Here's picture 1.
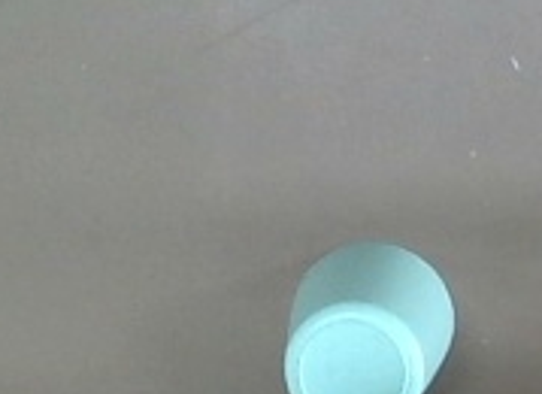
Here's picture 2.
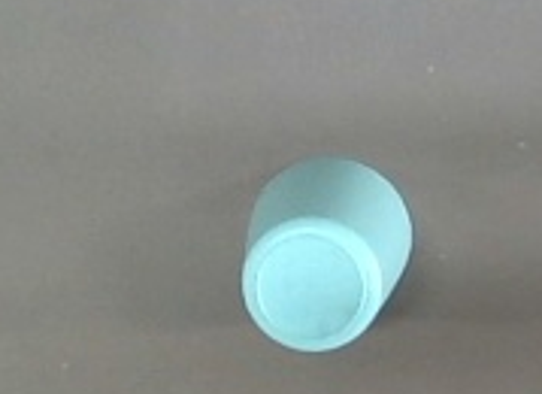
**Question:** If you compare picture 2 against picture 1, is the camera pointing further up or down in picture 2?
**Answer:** down

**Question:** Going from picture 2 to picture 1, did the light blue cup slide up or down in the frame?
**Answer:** down

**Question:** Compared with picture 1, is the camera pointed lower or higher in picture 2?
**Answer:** lower

